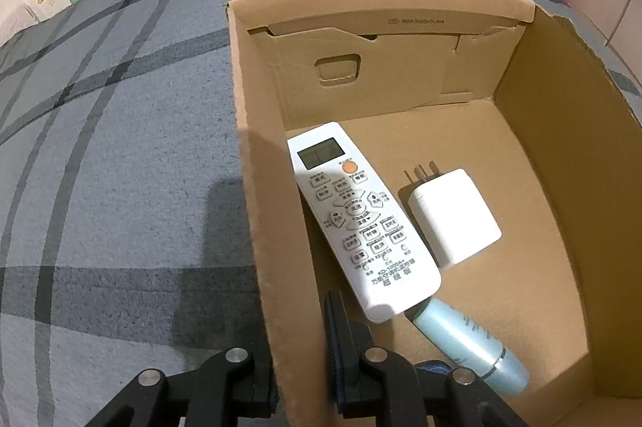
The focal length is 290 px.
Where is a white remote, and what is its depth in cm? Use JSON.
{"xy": [389, 267], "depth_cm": 14.5}
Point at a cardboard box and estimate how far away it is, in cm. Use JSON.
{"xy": [471, 78], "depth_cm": 18.1}
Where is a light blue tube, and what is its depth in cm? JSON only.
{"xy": [456, 334], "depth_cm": 13.0}
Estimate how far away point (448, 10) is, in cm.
12.3
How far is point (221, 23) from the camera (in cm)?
28.9
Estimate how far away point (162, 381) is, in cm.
6.5
